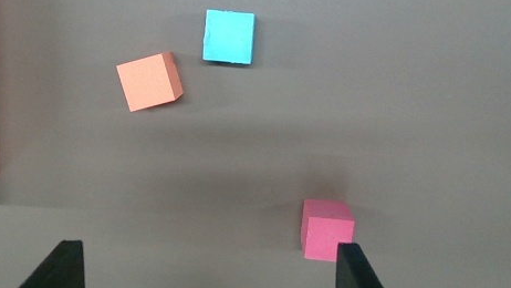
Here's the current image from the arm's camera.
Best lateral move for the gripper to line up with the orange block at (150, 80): left.
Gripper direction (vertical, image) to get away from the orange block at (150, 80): down.
